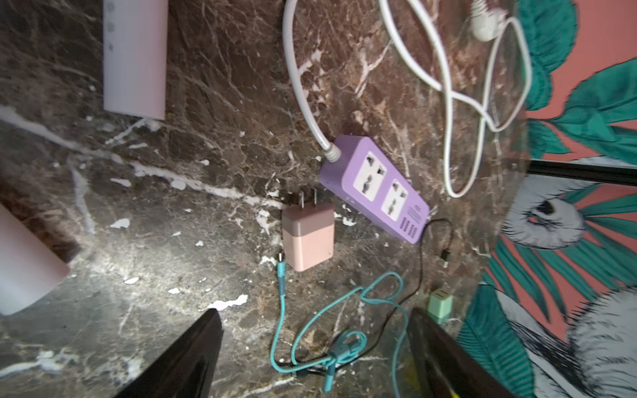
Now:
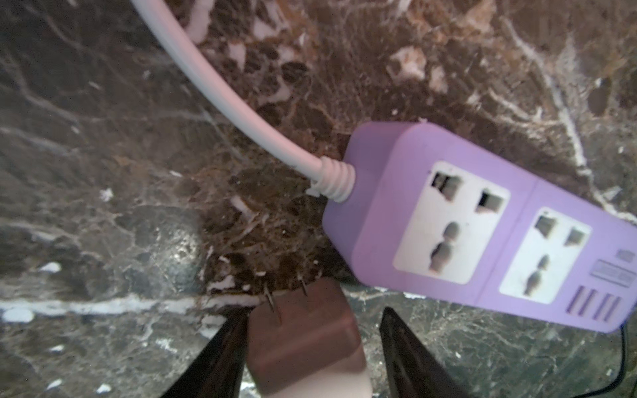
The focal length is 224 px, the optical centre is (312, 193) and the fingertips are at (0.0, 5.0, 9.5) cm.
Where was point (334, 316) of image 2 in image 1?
[327, 208]
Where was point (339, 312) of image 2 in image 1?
[328, 207]
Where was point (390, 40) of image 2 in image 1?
[353, 106]
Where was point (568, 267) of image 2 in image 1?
[401, 206]
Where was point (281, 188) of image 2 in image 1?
[307, 153]
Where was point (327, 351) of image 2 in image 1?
[325, 220]
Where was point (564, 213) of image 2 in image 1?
[400, 183]
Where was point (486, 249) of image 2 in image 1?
[378, 189]
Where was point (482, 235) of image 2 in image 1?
[378, 183]
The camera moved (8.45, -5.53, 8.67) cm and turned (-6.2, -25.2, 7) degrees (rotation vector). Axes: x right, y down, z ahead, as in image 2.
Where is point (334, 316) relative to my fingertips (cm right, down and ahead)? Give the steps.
In image 1: (327, 208)
Lens distortion: small
Corrected for the turn = (327, 208) rotated by (6.2, 25.2, -7) degrees = (437, 175)
Disparity in y = 175 - 316 = -141 px
Pixels from centre = 175 - 193 = -18 px
Depth = (focal length * move down - pixels from centre * move ahead) / disparity = (224 * (-5.53) - (-18) * 8.67) / (-141) = (-1238.72 - (-156.06)) / (-141) = -1082.66 / (-141) = 7.7 cm
Right of the camera: about 0.7 cm
Down from the camera: about 4.0 cm
Offset = (right, down, depth) - fingertips = (0.7, 4.0, 7.7) - (0.0, 5.0, 9.5) = (0.7, -1.0, -1.8) cm
Is that point where the fingertips would close? no
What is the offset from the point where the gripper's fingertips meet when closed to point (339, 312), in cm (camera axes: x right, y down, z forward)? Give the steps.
In image 1: (328, 207)
Lens distortion: small
Corrected for the turn = (328, 207) rotated by (6.2, 25.2, -7) degrees = (438, 174)
Disparity in y = 174 - 312 = -138 px
Pixels from centre = 174 - 193 = -19 px
Depth = (focal length * move down - pixels from centre * move ahead) / disparity = (224 * (-5.53) - (-19) * 8.67) / (-138) = (-1238.72 - (-164.73)) / (-138) = -1073.99 / (-138) = 7.8 cm
Right of the camera: about 0.9 cm
Down from the camera: about 3.9 cm
Offset = (right, down, depth) - fingertips = (0.9, 3.9, 7.8) - (0.0, 5.0, 9.5) = (0.9, -1.1, -1.7) cm
Is that point where the fingertips would close? maybe
